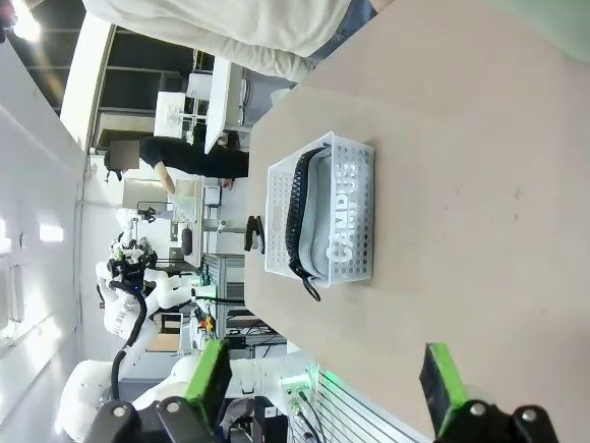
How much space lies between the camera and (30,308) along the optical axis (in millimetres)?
3500

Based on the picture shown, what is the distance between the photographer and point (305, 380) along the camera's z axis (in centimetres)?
90.4

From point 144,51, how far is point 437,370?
5.720 metres

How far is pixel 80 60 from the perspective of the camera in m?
4.359

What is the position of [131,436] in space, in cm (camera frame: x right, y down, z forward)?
(-4.5, 5.8, 8.3)

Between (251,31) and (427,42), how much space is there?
1.317 feet

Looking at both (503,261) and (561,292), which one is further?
(503,261)

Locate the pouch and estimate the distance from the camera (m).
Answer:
[317,210], 0.538 m

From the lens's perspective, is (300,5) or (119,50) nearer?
(300,5)

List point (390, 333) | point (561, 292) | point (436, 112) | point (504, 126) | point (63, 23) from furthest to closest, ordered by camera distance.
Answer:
point (63, 23) → point (390, 333) → point (436, 112) → point (504, 126) → point (561, 292)

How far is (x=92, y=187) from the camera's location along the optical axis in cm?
505.8

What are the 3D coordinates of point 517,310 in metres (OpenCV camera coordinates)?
(0.207, 0.080, 0.296)

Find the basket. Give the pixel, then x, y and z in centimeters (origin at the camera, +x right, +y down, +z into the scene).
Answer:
(358, 147), at (9.1, -10.7, 52.1)

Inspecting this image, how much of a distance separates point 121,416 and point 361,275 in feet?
1.509

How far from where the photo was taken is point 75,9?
393.5 centimetres

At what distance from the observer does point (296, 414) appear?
3.079ft

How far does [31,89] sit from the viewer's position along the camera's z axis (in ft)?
11.194

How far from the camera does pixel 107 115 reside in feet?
15.562

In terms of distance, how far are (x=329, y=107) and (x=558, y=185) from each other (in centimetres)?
55.4
